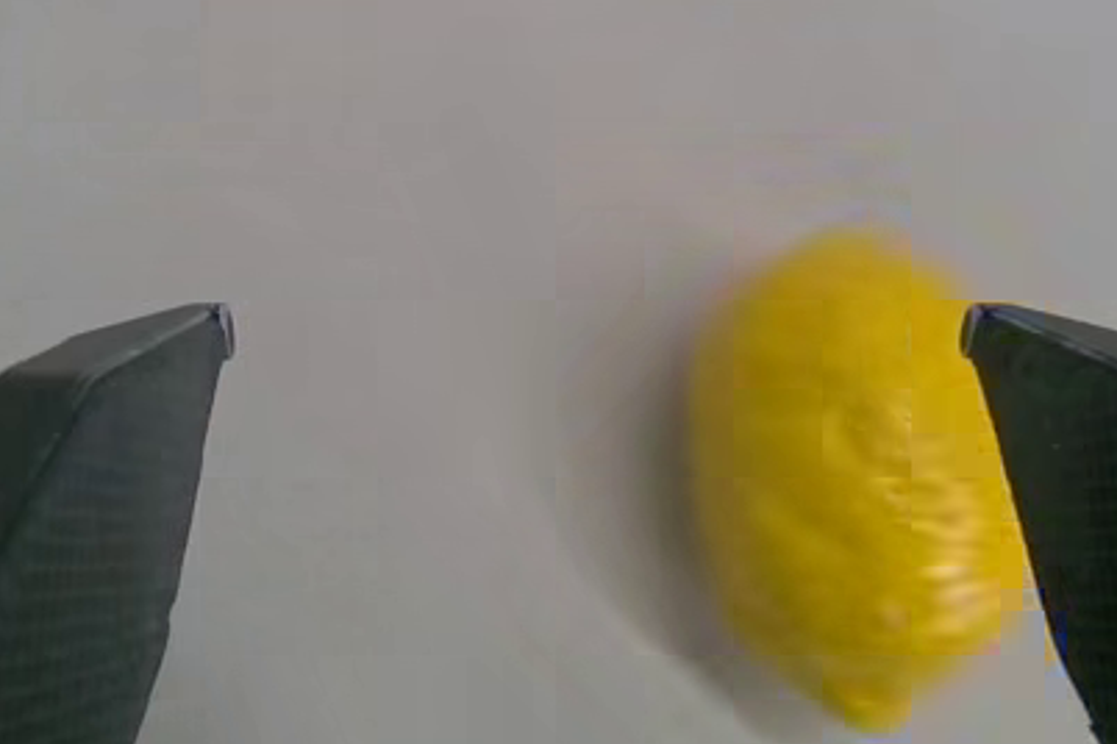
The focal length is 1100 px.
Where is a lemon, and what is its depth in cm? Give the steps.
Position in the image: (848, 484)
Opposite edges: (792, 251), (903, 719)
Size in the image = sqrt((903 - 792)^2 + (719 - 251)^2) = 481 px
Actual size ≈ 7.2 cm
Depth = focal length * actual size / size in the image = 1100 * 7.2 / 481 = 16.5 cm
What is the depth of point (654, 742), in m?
0.18
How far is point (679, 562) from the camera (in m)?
0.20
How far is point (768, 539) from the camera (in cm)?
16.0
